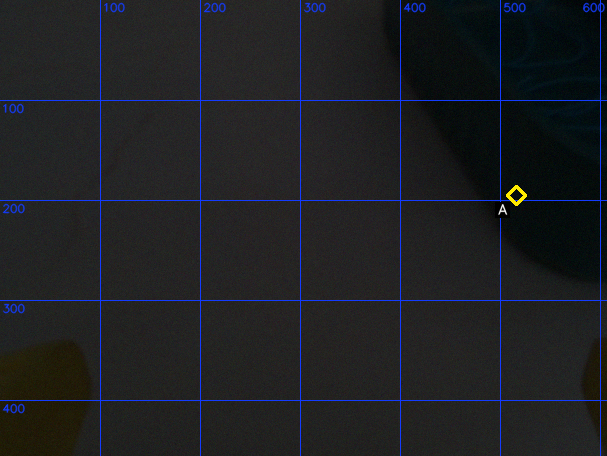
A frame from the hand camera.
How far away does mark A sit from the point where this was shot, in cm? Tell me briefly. Depth: 17.9 cm.
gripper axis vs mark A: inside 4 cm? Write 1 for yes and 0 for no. 0
